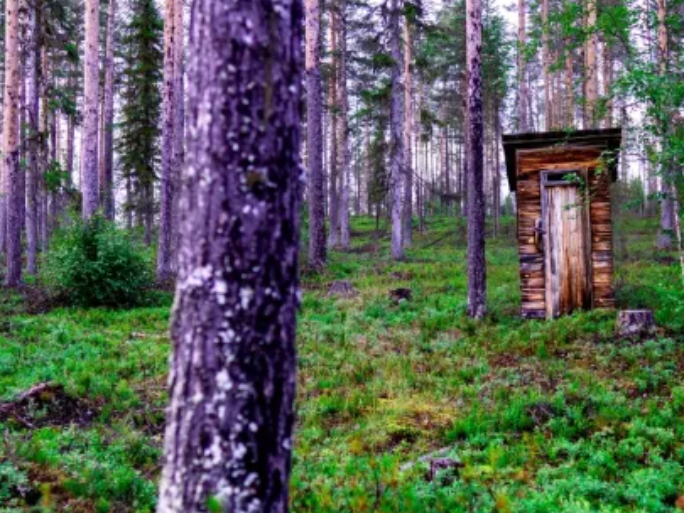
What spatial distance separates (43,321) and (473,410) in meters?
9.99

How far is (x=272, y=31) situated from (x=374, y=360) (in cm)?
883

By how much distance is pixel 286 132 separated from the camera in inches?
110

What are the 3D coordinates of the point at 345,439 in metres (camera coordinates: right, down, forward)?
(0.04, 2.22, 7.52)

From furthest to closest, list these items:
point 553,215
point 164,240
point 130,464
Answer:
1. point 164,240
2. point 553,215
3. point 130,464

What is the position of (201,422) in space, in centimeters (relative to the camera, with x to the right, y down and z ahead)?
(-60, 72, 270)

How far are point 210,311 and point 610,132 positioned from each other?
12.5 metres

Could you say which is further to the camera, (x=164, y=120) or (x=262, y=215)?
(x=164, y=120)

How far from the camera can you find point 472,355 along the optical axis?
11298 mm

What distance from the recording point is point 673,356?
10.00 metres

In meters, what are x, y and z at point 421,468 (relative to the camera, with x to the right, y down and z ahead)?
(0.82, 2.19, 6.37)

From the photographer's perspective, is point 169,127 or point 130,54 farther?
point 130,54

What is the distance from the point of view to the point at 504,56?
1425 inches

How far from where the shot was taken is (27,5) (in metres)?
24.2

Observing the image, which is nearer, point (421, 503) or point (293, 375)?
point (293, 375)

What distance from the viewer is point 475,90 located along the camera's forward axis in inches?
537

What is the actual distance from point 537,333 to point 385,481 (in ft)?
25.3

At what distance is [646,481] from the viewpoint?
5820 mm

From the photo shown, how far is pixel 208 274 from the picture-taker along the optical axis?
2.72 m

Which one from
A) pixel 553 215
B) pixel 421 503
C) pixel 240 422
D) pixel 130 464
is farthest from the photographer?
pixel 553 215

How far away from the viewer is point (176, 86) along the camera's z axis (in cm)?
2008

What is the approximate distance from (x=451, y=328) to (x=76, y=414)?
7.81 meters

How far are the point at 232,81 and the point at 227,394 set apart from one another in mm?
1347
